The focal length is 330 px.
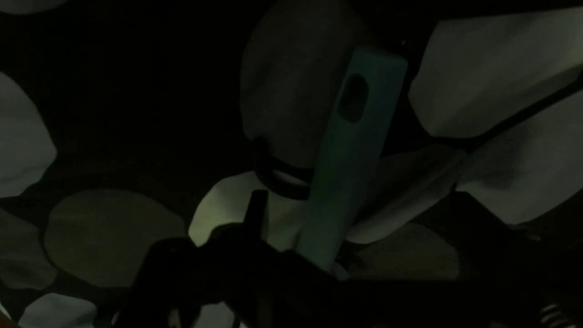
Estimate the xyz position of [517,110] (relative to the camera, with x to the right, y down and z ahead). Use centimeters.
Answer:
(10.9, -2.7, 16.3)

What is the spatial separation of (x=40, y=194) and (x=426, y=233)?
222 mm

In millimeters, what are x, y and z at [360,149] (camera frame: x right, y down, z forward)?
(31, -7, 153)

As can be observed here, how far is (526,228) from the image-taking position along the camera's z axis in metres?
0.198

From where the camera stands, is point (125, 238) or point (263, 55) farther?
point (125, 238)

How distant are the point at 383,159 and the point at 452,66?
56 mm

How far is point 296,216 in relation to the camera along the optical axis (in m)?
0.194

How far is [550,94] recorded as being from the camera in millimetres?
159

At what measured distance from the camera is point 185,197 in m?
0.190

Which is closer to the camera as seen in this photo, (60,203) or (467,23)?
(467,23)

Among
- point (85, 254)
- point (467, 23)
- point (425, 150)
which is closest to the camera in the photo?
point (467, 23)

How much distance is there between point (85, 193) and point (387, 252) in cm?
18.1

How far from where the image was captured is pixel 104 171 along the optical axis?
178mm

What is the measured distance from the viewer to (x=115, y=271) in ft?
0.703

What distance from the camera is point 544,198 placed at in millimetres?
187

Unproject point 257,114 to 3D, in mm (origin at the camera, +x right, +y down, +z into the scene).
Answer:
(-18, -26, 167)

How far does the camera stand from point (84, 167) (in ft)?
0.578

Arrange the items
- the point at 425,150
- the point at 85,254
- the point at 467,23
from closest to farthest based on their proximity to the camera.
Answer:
the point at 467,23 → the point at 425,150 → the point at 85,254

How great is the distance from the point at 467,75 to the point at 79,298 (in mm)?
270

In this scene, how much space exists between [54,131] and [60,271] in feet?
0.336

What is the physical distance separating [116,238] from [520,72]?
23.3 centimetres

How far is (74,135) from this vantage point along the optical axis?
167 millimetres

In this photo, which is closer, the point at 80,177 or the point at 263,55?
the point at 263,55
